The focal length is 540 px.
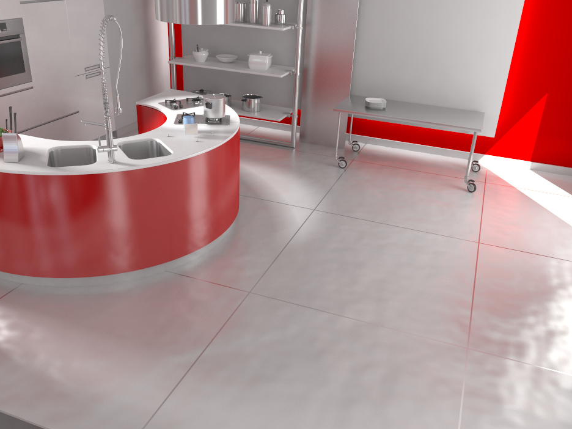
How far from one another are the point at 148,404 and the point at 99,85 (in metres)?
4.45

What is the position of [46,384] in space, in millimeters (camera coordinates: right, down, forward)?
(-1311, 932, 2985)

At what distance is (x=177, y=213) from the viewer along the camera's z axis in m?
3.90

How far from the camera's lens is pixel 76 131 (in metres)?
6.06

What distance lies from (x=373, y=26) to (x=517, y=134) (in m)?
2.10

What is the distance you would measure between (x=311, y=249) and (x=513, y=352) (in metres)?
1.71

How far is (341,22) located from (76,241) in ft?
13.1

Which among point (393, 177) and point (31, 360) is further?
point (393, 177)

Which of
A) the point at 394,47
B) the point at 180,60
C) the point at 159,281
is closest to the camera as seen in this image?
the point at 159,281

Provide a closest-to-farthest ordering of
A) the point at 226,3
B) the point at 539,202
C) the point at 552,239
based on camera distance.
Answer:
1. the point at 226,3
2. the point at 552,239
3. the point at 539,202

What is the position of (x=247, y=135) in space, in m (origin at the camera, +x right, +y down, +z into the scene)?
(-0.48, -0.99, 6.86)

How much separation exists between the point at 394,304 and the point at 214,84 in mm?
4368

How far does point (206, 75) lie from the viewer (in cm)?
708

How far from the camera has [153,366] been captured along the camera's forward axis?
124 inches

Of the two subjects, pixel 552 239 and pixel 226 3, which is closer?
pixel 226 3

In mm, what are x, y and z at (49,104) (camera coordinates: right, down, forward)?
(-2443, -1138, 5596)

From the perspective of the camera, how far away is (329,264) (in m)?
4.25

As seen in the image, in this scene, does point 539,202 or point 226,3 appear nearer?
point 226,3

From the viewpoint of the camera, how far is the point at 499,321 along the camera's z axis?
12.1ft

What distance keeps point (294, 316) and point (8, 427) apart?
1.75m

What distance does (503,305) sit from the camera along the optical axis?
3860mm

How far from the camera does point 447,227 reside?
4.94 meters

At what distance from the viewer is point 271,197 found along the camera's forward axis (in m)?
5.35
